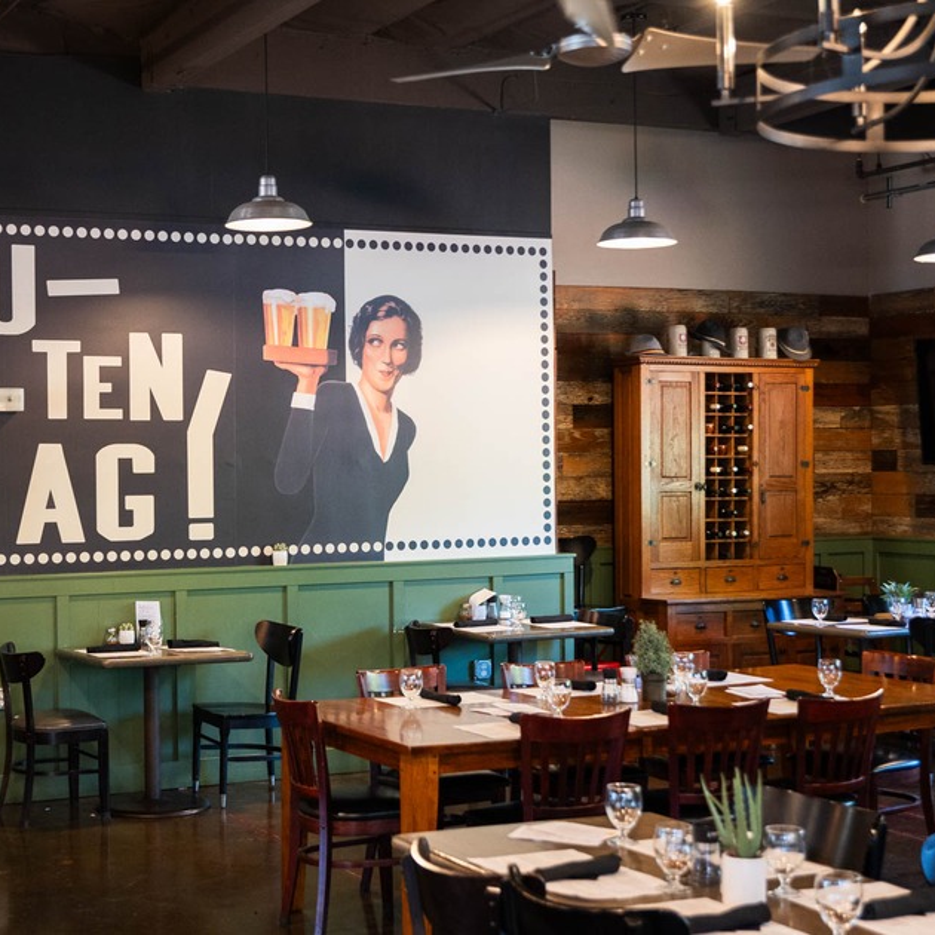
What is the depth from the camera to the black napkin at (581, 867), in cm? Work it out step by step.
Edge pixels: (539, 877), (621, 858)
Physical span across the view: about 18.5 cm
Apparent span = sqrt((621 - 539)^2 + (877 - 858)^2) = 84 px
Focal length: about 1580 px
Depth = focal length * physical span / apparent span = 1580 * 18.5 / 84 = 348.0 cm
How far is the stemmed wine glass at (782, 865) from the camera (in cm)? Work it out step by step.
Edge pixels: (784, 824), (784, 898)
Physical span across the view: about 14.7 cm
Apparent span = 898 - 824 = 74 px
Depth = focal length * physical span / apparent span = 1580 * 14.7 / 74 = 313.9 cm
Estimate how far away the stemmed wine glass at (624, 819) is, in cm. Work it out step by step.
Edge pixels: (624, 781), (624, 849)
Physical span across the view: about 15.8 cm
Apparent span = 849 - 781 = 68 px
Depth = focal length * physical span / apparent span = 1580 * 15.8 / 68 = 367.1 cm
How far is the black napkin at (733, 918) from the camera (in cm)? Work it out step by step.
Edge pixels: (687, 922), (771, 915)
Physical span across the view: about 16.2 cm
Apparent span = sqrt((771 - 687)^2 + (922 - 915)^2) = 84 px
Depth = focal length * physical span / apparent span = 1580 * 16.2 / 84 = 304.7 cm
